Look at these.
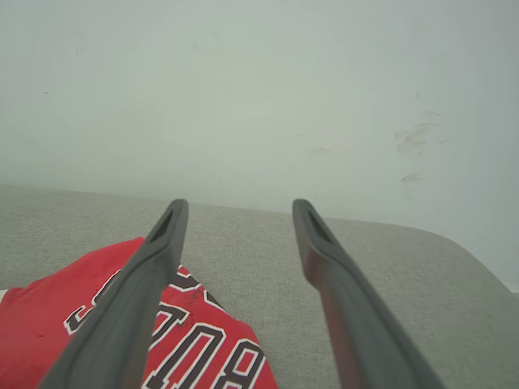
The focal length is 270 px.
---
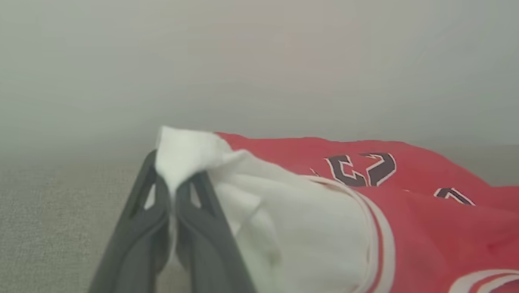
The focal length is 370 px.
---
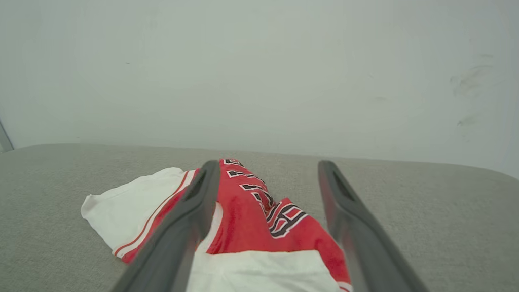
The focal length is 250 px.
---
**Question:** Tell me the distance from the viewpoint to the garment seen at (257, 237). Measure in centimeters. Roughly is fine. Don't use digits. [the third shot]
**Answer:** twenty-one centimetres

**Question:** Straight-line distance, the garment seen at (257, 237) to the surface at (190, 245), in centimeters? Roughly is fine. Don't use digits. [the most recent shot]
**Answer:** fourteen centimetres

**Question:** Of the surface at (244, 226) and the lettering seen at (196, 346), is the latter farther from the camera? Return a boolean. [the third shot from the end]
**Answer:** false

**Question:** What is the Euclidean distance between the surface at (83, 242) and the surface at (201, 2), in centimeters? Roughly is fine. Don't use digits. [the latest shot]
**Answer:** fifty-four centimetres

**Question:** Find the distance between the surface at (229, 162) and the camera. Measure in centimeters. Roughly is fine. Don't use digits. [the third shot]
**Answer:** thirty-one centimetres

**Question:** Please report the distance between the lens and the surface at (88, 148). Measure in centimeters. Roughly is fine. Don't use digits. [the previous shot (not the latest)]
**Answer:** fifty-four centimetres

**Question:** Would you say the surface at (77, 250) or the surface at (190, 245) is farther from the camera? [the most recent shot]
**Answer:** the surface at (77, 250)

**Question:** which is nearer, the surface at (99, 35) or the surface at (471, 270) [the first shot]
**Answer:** the surface at (471, 270)

